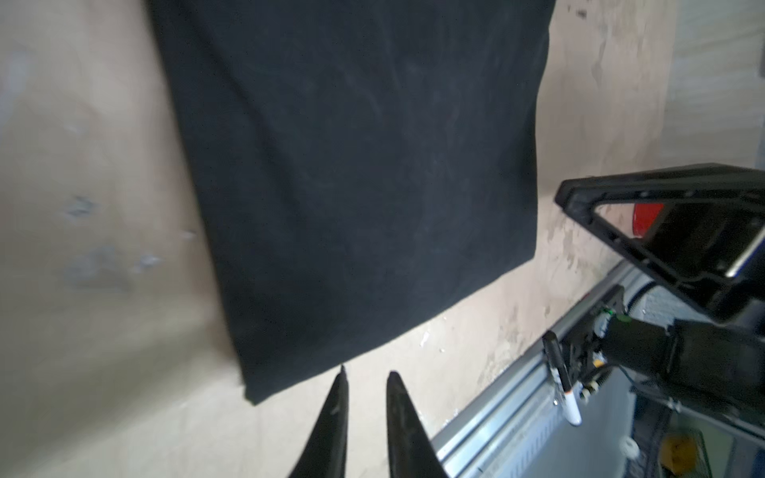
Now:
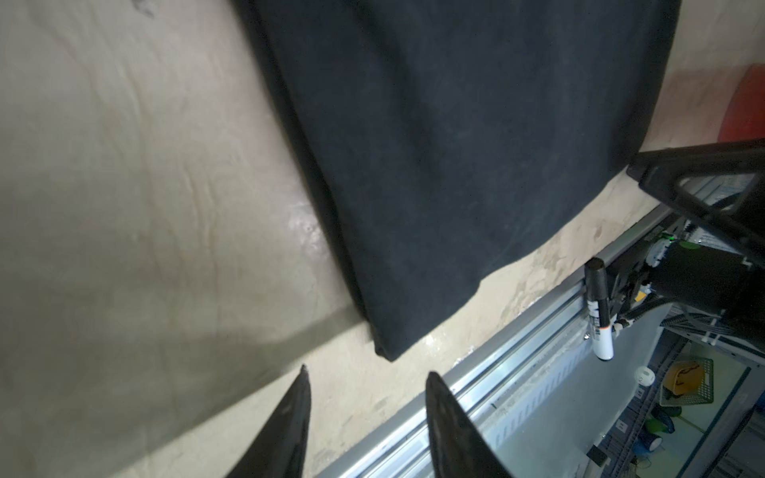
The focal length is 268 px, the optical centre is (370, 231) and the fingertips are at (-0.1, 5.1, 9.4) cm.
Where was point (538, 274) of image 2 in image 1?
[503, 346]
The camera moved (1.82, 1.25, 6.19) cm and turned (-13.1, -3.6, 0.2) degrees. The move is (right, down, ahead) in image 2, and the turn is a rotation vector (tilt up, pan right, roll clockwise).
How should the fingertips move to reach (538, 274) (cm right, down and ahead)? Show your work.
Same point in image 1: (503, 346)
Lens distortion: small
Corrected for the turn = (503, 346) rotated by (13.1, 3.6, -0.2) degrees = (515, 281)
Shift in x = 515 - 538 = -23 px
Pixels from centre = 515 - 370 = 145 px
Depth = (focal length * move right - pixels from centre * move ahead) / shift = (268 * 1.82 - 145 * 6.19) / (-23) = (487.76 - 897.55) / (-23) = -409.79 / (-23) = 17.8 cm
Right of the camera ~ 11.2 cm
Down from the camera ~ 2.6 cm
Offset = (right, down, depth) - fingertips = (11.2, 2.6, 17.8) - (-0.1, 5.1, 9.4) = (11.3, -2.5, 8.4) cm
Between the fingers? no
